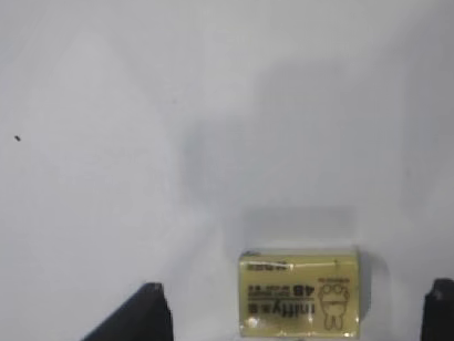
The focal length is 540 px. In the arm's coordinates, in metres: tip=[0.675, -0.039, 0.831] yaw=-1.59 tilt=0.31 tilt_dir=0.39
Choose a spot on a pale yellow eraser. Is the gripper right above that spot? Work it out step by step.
Pale yellow eraser: at (295, 292)
Where the gripper would land: (302, 269)
Gap right in the picture ≈ -0.002 m
Gap up in the picture ≈ -0.006 m
Picture right, in the arm's axes = (cos(yaw), sin(yaw)) = (cos(-1.59), sin(-1.59)) = (-0.019, -1.000)
Picture up, in the arm's axes = (-sin(yaw), cos(yaw)) = (1.000, -0.019)
Move = gap right · picture right + gap up · picture up = -0.002 · (-0.019, -1.000) + (-0.006) · (1.000, -0.019) = (-0.006, 0.002) m
Goal = tip + move = (0.675, -0.039) + (-0.006, 0.002) = (0.669, -0.037) m
Distance to move = √((-0.006)² + 0.002²) = 0.006 m
Lined up (within 0.02 m)? 0.006 < 0.02, so yes
